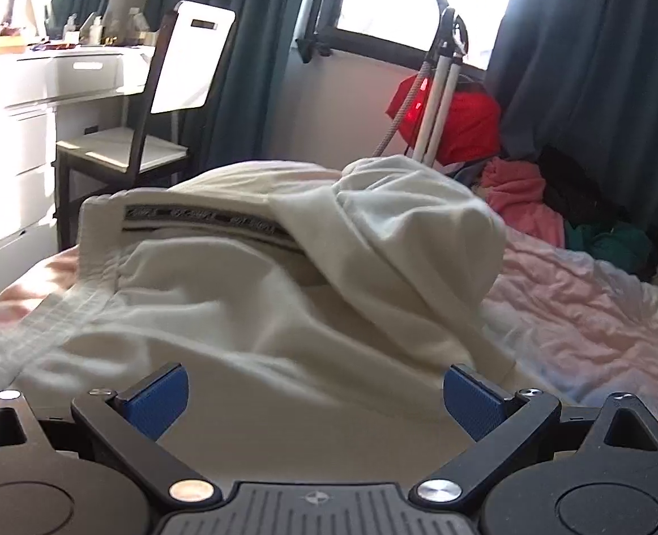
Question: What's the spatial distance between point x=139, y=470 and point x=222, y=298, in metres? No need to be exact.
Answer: 0.25 metres.

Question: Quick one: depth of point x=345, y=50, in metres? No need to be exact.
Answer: 1.66 metres.

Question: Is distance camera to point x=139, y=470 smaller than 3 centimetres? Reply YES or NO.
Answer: NO.

